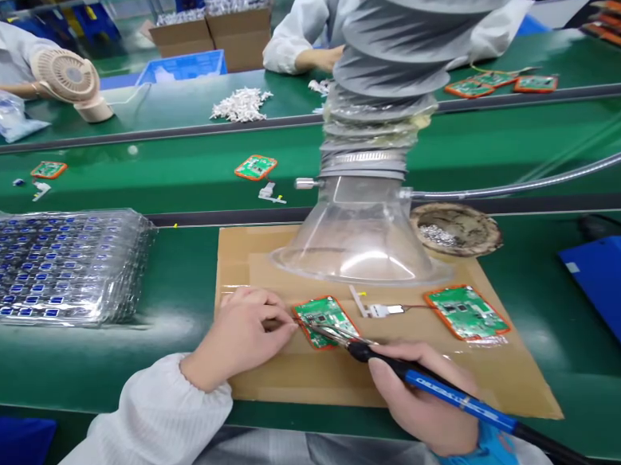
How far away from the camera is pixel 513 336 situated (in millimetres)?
381

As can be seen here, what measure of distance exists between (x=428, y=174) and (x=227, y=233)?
3.035 feet

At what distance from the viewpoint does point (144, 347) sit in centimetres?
30.2

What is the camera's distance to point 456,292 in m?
0.396

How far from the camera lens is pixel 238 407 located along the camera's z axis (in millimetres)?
285

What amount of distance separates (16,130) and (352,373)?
3.501ft

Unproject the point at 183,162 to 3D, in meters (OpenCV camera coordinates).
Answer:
(-0.470, -0.353, 0.876)

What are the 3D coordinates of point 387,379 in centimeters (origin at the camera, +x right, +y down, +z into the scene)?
(6.4, 17.3, 25.0)

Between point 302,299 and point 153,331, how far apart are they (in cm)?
23.1

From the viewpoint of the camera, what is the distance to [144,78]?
45.15 inches

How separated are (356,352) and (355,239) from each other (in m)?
0.153

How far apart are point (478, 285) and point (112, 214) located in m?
0.551

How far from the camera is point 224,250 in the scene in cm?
38.8

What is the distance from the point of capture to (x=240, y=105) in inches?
24.09

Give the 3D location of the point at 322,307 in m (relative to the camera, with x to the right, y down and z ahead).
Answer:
(0.014, 0.133, 0.355)

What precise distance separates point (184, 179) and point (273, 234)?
0.736 metres

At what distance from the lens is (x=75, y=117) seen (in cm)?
63.6

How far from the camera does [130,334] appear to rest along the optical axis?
0.312 meters
